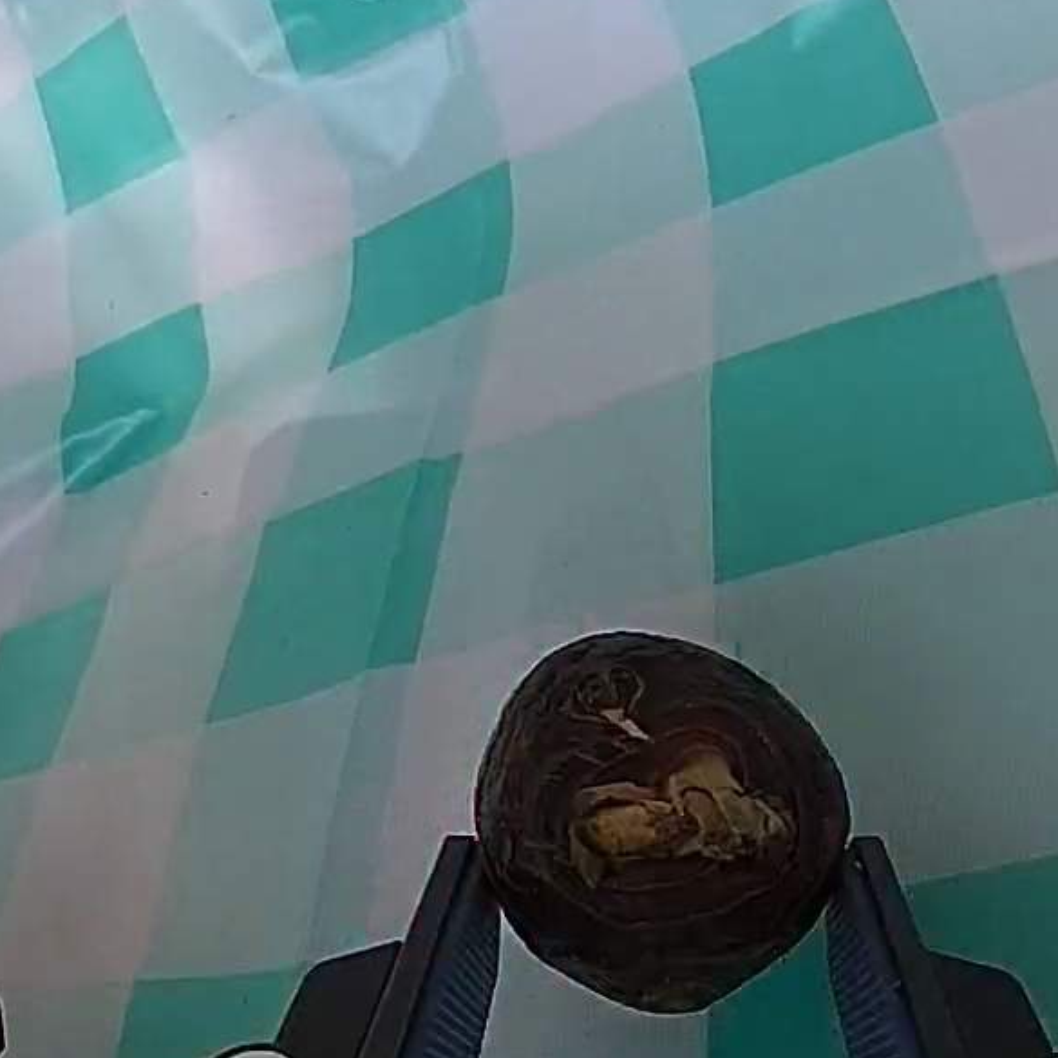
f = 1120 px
Input: The dark brown round fruit width? I need it in meters. Tell me briefly.
Output: Around 0.040 m, I'd say.
Input: Estimate depth: the dark brown round fruit. I need it in meters. Tell me briefly.
Output: 0.110 m, roughly.
